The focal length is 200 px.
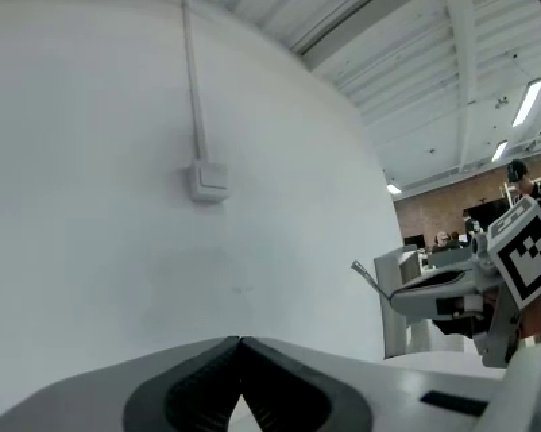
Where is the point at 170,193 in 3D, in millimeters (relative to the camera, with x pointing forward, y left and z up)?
(400, 210, 51)

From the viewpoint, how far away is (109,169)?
1.052 feet

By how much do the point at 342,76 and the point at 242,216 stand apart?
1.938 metres

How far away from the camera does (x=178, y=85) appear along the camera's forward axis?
503 mm

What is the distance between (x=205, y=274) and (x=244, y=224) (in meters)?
0.171

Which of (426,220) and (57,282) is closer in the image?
(57,282)

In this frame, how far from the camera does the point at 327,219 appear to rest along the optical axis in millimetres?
838

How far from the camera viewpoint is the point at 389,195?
6.385 ft

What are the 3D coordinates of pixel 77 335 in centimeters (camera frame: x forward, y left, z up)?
(20.1, 30.1, -18.6)

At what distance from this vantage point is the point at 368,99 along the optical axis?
6.857 ft

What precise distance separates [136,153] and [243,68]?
65.8 centimetres

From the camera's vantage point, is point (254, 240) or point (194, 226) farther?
point (254, 240)

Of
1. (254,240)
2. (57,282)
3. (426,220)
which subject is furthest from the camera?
(426,220)

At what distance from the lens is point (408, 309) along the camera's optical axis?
0.199 m

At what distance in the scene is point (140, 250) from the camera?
32.3 centimetres

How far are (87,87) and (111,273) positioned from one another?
432 millimetres

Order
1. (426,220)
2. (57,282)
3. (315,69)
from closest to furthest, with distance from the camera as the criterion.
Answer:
(57,282), (315,69), (426,220)

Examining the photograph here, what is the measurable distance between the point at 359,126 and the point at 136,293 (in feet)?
7.216

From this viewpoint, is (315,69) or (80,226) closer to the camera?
(80,226)

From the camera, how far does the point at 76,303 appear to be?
8.56 inches

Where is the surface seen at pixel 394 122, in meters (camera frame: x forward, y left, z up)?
(2.563, -1.720, 1.298)

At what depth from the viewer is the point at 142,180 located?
36.3cm

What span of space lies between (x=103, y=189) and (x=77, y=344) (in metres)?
0.280
